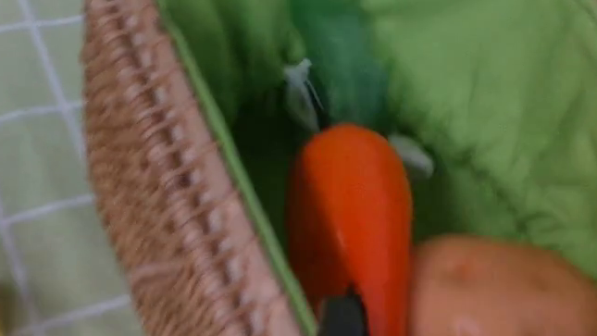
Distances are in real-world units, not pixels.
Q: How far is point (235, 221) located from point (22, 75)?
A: 208 millimetres
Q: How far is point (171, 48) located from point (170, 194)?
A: 43 millimetres
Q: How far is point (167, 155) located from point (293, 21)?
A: 111 millimetres
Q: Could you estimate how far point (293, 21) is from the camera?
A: 315 millimetres
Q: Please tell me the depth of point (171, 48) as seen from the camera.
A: 234 millimetres
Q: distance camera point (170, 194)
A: 219 millimetres
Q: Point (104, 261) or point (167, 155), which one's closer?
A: point (167, 155)
